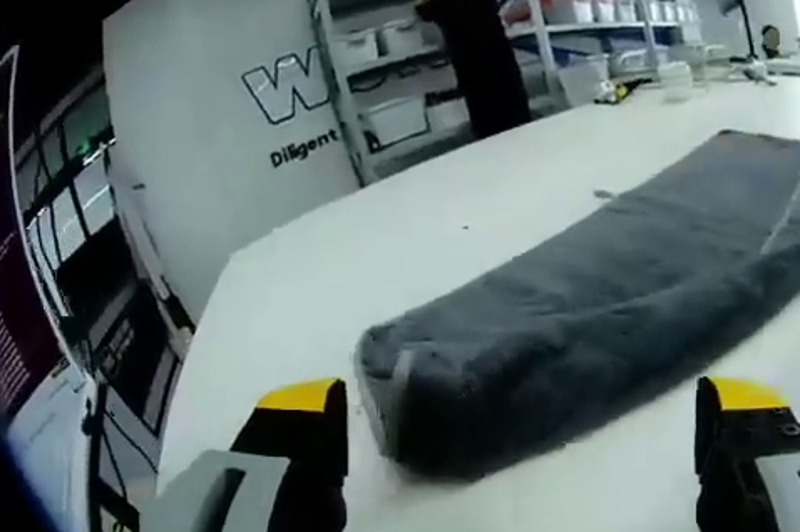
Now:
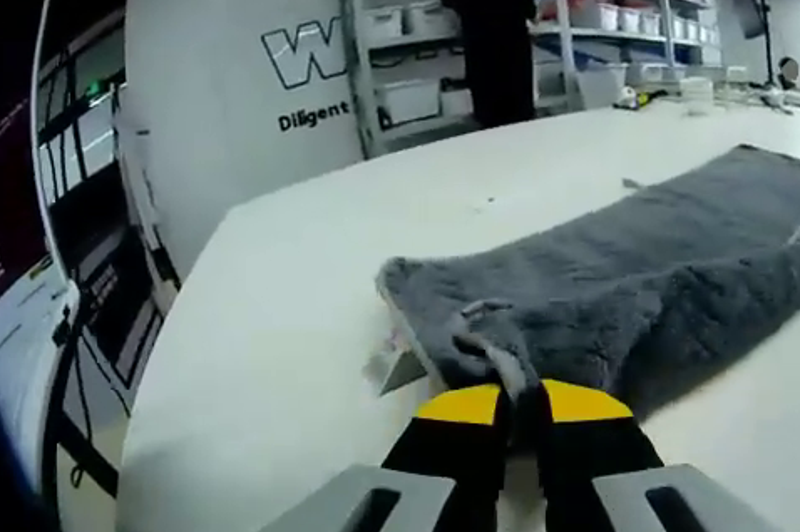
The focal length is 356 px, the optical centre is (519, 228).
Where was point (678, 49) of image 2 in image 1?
[658, 32]
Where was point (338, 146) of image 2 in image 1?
[331, 175]
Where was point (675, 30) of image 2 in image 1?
[652, 14]
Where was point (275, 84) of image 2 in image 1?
[261, 121]
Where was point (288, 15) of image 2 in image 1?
[266, 51]
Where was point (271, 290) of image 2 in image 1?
[268, 341]
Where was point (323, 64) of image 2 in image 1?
[306, 95]
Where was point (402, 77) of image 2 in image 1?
[385, 98]
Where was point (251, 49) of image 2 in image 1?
[233, 90]
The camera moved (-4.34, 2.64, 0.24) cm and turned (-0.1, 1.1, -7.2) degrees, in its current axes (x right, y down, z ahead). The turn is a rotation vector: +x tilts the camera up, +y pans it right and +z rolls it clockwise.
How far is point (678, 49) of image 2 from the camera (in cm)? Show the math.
Match in image 1: (658, 32)
Lens distortion: too large to triangulate
Estimated depth ≈ 402.9 cm
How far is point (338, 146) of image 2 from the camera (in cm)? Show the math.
Match in image 1: (331, 175)
Lens distortion: too large to triangulate
Estimated depth ≈ 227.7 cm
